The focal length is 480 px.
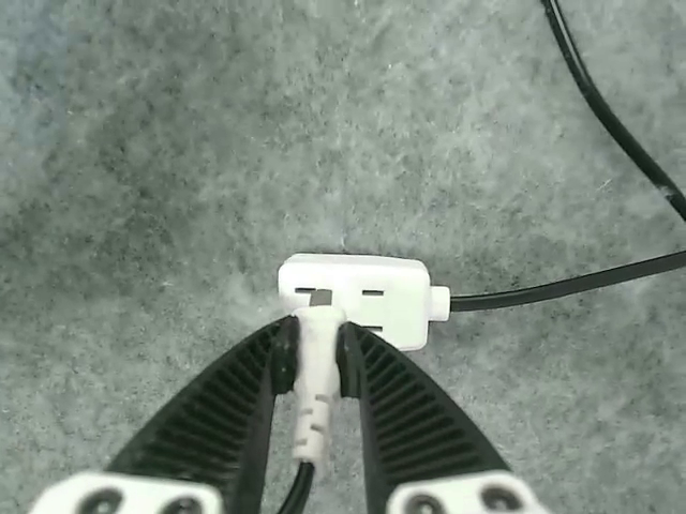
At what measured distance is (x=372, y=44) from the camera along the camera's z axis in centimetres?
16.5

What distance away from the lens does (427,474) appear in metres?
0.081

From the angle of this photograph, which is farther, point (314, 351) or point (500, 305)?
point (500, 305)

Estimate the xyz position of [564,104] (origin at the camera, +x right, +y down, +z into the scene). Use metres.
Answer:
(0.074, -0.054, 0.170)

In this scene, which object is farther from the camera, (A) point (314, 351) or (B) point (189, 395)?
(A) point (314, 351)

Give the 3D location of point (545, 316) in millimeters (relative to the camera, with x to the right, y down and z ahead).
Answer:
(72, 22, 182)

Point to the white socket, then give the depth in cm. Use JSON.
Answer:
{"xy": [359, 295], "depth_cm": 16.1}

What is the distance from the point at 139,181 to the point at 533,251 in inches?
5.63

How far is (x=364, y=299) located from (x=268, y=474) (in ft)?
0.281

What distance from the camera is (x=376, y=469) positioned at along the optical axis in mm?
85

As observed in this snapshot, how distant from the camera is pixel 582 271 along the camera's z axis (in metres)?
0.179

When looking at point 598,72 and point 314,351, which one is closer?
point 314,351

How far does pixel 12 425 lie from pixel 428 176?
182 mm

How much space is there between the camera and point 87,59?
16.4cm

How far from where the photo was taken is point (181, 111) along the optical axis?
167 millimetres

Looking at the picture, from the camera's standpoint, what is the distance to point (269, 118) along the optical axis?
0.168m

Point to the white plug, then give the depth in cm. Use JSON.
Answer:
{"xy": [313, 375], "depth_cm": 12.7}

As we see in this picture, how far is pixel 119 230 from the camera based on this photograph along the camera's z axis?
17.2 centimetres

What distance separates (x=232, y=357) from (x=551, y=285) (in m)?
0.122
